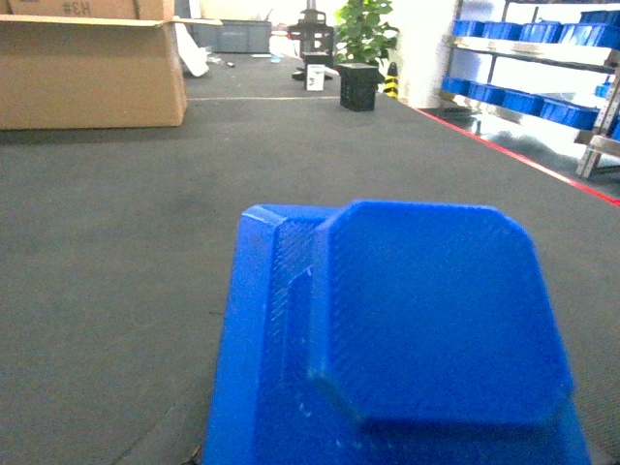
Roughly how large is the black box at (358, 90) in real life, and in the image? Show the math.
Real size ≈ 14.8 cm
Edge pixels: (358, 63), (358, 110)
Size in pixels = 110 − 63 = 47 px
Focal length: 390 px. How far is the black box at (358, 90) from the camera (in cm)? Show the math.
Depth = focal length × real size ÷ size in pixels = 390 × 14.8 ÷ 47 = 122.8 cm
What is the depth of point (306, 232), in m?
0.08
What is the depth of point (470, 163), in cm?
89.7
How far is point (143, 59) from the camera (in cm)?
95.4
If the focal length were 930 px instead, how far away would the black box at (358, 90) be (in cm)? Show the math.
Depth = focal length × real size ÷ size in pixels = 930 × 14.8 ÷ 47 = 292.9 cm
